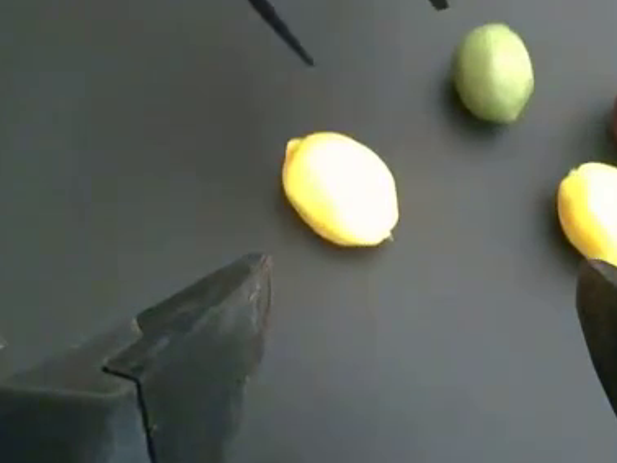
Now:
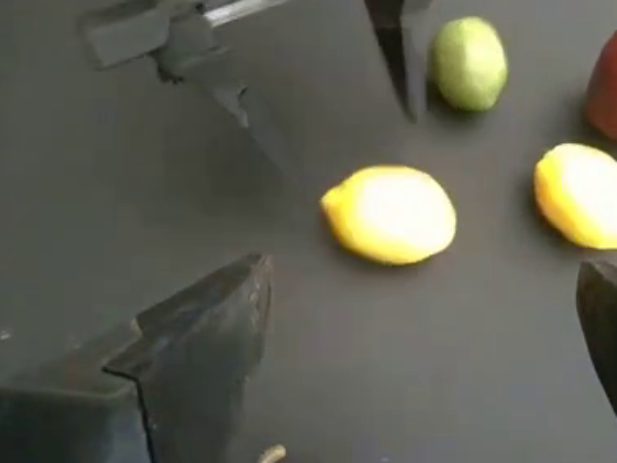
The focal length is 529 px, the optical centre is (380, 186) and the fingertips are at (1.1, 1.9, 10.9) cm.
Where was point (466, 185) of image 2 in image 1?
[486, 199]
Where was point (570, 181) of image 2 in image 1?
[595, 203]
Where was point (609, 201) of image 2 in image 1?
out of view
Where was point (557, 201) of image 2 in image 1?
[582, 223]
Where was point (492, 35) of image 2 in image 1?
[519, 45]
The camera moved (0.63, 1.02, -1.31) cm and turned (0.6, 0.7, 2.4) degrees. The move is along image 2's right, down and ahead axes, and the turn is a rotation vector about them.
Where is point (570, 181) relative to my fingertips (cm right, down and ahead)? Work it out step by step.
Same point in image 1: (595, 203)
Lens distortion: small
Corrected for the turn = (595, 203) rotated by (-0.6, -0.7, -2.4) degrees = (588, 200)
Disparity in y = 200 − 181 = 19 px
Pixels from centre = 200 − 186 = 14 px
Depth = (focal length × move down − pixels from centre × move ahead) ÷ disparity = (529 × 1.02 − 14 × (-1.31)) ÷ 19 = (539.58 − (-18.34)) ÷ 19 = 557.92 ÷ 19 = 29.4 cm
Right of the camera = (x − centre x) × depth ÷ focal length = (570 − 380) × 29.4 ÷ 529 = 10.6 cm
Down from the camera = (y − centre y) × depth ÷ focal length = (181 − 186) × 29.4 ÷ 529 = -0.3 cm
Offset = (right, down, depth) − fingertips = (10.6, -0.3, 29.4) − (1.1, 1.9, 10.9) = (9.5, -2.2, 18.5) cm
Between the fingers? no
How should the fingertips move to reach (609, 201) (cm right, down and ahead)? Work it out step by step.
Same point in image 1: out of view, so can't triangulate
Estimated depth ≈ 28.9 cm
Right of the camera = (x − centre x) × depth ÷ focal length = (609 − 380) × 28.9 ÷ 529 = 12.5 cm
Down from the camera = (y − centre y) × depth ÷ focal length = (201 − 186) × 28.9 ÷ 529 = 0.8 cm
Offset = (right, down, depth) − fingertips = (12.5, 0.8, 28.9) − (1.1, 1.9, 10.9) = (11.4, -1.1, 18.0) cm
Between the fingers? no
